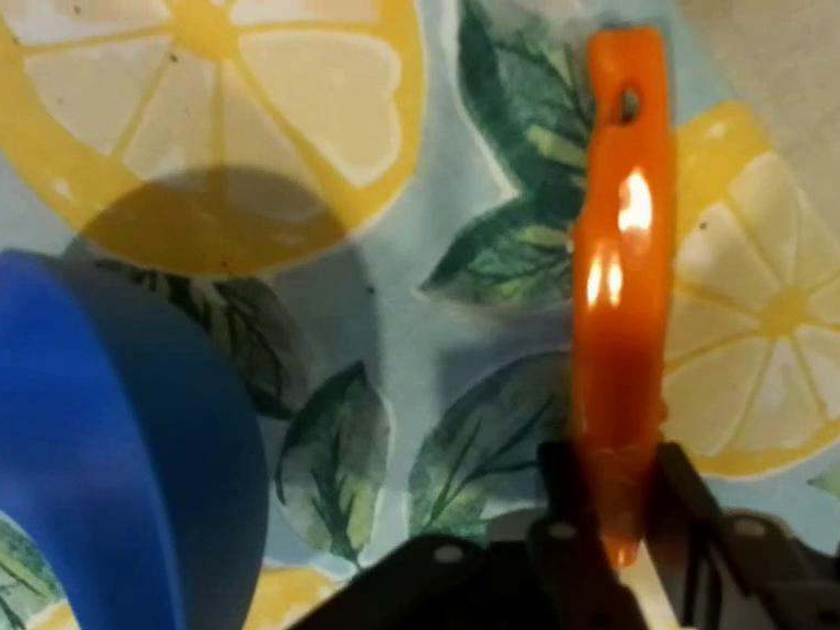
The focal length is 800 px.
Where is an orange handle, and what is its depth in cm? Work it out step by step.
Position in the image: (623, 252)
Opposite edges: (573, 294), (670, 298)
Apparent size = √((670 - 573)² + (298 - 294)²) = 97 px
Physical size ≈ 1.8 cm
Distance from the camera = focal length × physical size / apparent size = 800 × 1.8 / 97 = 14.8 cm
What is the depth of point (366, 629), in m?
0.102
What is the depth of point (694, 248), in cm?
15.4
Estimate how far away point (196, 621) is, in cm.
10.9
